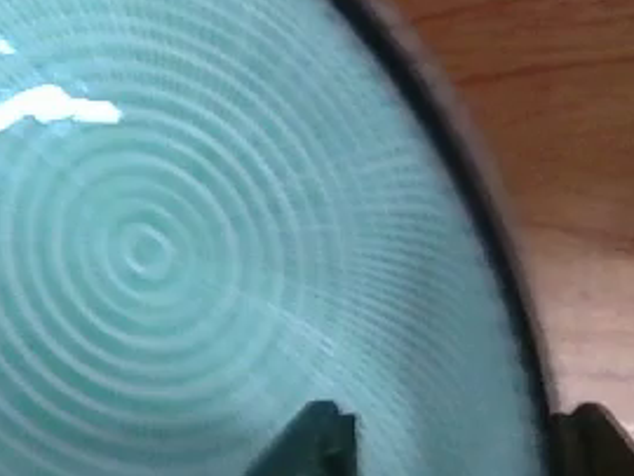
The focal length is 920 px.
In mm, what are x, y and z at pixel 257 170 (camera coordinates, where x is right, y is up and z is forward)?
(-8, 9, 121)

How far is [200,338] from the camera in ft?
0.442

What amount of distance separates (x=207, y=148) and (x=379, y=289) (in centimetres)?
2.9

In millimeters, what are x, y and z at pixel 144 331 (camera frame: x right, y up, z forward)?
(-24, -13, 137)

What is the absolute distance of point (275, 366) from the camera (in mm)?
130

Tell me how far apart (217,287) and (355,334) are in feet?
0.074

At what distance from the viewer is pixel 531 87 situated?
0.366ft

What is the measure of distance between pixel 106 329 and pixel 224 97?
0.133ft

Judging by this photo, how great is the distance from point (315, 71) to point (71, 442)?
67 mm

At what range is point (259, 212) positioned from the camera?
124mm

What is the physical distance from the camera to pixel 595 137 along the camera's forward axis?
111 millimetres

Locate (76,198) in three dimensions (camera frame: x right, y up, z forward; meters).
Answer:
(-0.033, 0.006, 0.132)

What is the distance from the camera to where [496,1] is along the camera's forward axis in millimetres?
110

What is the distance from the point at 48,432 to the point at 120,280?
2.5 cm

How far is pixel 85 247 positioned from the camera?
134 mm

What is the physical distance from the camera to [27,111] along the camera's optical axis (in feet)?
0.414

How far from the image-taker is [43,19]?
0.389 ft

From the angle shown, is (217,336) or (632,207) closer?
(632,207)

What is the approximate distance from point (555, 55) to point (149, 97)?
5.2cm

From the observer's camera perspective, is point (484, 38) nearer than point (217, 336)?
Yes
